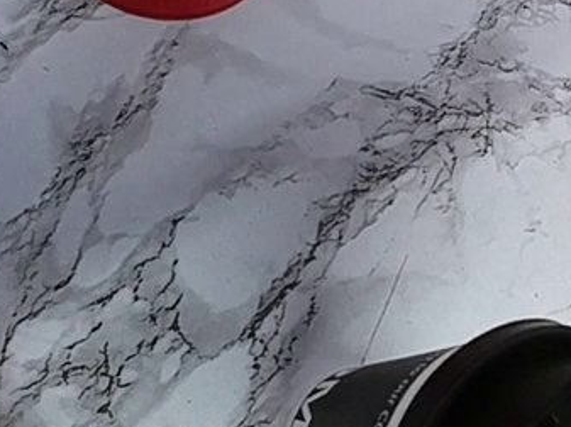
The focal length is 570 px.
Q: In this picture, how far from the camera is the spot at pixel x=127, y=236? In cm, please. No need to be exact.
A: about 21 cm
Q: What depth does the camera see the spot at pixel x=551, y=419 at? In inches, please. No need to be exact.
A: about 4 in
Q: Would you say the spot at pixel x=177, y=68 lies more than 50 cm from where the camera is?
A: no
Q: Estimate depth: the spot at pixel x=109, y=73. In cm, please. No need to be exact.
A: about 22 cm
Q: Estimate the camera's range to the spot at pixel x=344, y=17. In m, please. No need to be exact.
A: about 0.27 m
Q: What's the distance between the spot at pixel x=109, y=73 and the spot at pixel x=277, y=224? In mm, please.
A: about 93 mm
